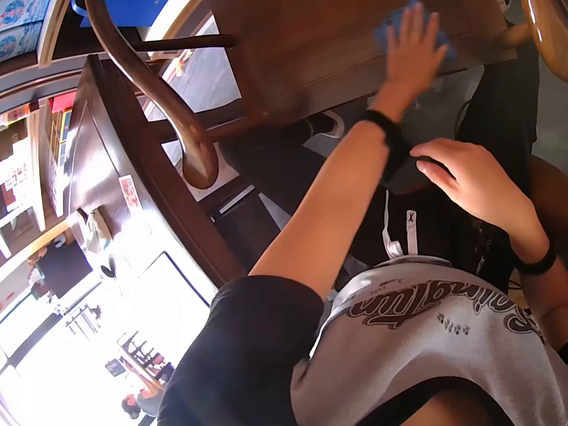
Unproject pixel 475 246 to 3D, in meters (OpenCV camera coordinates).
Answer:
(0.255, 0.049, 0.296)

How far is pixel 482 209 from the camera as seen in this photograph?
0.716 ft

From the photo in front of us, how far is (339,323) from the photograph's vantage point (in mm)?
200

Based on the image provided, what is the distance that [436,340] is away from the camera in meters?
0.152

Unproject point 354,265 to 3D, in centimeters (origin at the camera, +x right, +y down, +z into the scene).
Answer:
(9.8, 7.5, 36.7)

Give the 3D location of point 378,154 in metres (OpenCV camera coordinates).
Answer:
(0.111, -0.070, 0.301)

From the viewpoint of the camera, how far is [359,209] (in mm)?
283

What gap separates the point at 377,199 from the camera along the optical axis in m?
0.429

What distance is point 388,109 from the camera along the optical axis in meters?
0.316

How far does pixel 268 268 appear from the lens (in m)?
0.222

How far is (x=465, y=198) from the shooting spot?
22.9cm

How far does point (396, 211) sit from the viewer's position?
383 millimetres
